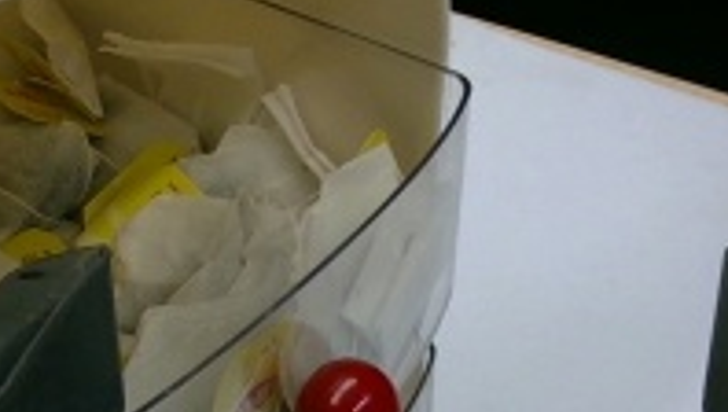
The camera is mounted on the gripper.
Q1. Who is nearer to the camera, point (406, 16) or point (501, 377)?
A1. point (406, 16)

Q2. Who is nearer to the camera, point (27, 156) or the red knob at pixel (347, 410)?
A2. red knob at pixel (347, 410)

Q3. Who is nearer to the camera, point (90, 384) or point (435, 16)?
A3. point (90, 384)

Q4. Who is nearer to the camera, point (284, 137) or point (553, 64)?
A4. point (284, 137)

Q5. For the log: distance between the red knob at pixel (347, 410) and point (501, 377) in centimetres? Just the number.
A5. 17.4

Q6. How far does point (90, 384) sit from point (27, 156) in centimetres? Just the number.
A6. 11.8

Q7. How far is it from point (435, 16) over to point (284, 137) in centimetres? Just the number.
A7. 4.7

